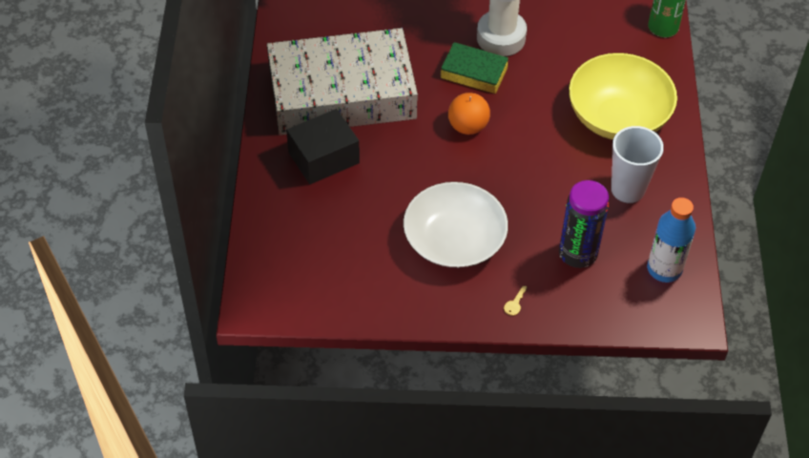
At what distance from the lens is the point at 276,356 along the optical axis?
2.807 m

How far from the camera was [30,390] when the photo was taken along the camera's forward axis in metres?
2.756

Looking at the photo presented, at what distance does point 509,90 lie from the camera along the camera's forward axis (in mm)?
2381

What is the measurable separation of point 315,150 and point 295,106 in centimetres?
9.3

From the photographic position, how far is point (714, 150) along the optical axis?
10.248 ft

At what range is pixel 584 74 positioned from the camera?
2.352m

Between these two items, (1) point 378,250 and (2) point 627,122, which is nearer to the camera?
(1) point 378,250

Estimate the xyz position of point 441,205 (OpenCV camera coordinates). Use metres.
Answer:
(0.057, -0.036, 2.225)

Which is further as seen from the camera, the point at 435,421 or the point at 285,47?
the point at 285,47

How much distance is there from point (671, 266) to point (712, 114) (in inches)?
44.89

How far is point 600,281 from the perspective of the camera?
7.084 ft

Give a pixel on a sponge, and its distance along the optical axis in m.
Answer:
(474, 68), 2.373 m

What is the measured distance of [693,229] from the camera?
81.71 inches

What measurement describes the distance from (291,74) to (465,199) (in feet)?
1.164

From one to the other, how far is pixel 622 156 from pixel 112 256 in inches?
46.84

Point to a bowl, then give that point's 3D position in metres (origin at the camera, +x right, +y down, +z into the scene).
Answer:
(455,224), at (0.079, -0.007, 2.213)

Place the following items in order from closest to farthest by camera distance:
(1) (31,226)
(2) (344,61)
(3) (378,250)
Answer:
(3) (378,250), (2) (344,61), (1) (31,226)

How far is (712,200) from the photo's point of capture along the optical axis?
3.043 metres

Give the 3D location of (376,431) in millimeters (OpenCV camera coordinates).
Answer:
(-38, 275, 1941)
